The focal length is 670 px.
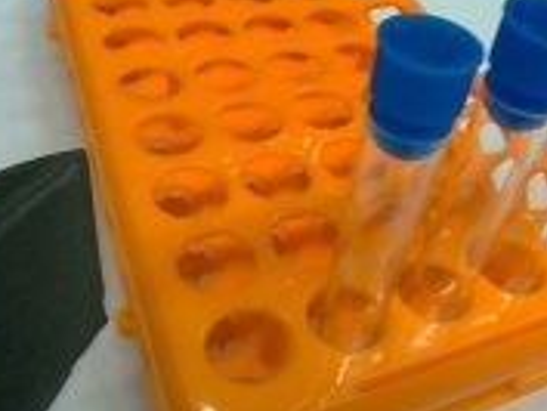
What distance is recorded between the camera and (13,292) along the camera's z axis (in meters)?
0.073

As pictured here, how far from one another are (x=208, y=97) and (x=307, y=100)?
0.029 m

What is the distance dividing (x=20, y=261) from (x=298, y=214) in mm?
102

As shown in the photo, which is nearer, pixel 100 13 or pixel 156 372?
pixel 156 372

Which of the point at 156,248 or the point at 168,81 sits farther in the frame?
the point at 168,81

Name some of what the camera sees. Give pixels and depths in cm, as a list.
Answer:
- tubes (412,165): 10.8 cm

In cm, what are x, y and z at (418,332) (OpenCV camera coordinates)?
(3.2, 2.8, 14.7)

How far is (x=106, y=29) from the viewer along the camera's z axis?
21.6cm

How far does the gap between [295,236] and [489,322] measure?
5.1 cm

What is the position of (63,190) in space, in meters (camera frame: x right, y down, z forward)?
(-0.023, -0.002, 0.080)

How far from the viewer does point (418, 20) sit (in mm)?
101

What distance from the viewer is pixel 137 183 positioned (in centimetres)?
17.1

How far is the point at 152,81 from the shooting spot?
20.6cm

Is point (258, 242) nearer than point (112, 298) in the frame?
Yes

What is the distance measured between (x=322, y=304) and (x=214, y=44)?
107 mm

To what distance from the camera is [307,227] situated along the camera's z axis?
170 millimetres

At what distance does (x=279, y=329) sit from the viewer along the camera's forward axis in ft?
0.486

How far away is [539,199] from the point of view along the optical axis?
0.144m
